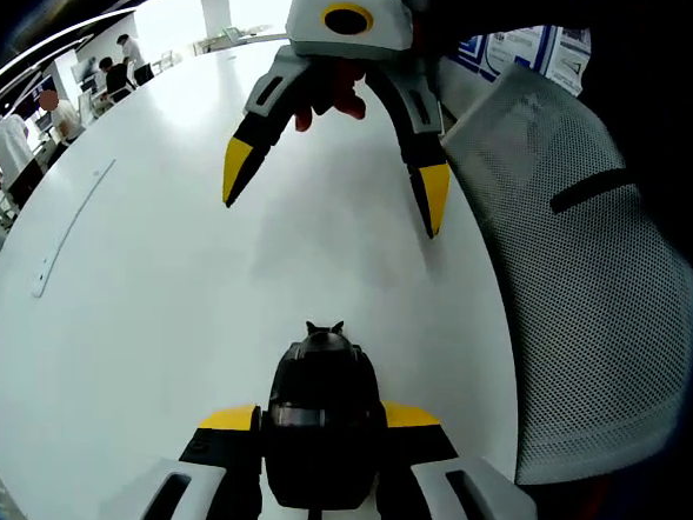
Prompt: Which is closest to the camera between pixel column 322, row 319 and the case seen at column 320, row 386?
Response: The case seen at column 320, row 386.

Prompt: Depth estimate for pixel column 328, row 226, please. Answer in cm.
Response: 22.5 centimeters.

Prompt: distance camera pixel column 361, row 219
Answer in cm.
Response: 23.3 centimeters.

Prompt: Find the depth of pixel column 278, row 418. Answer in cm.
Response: 7.0 centimeters.

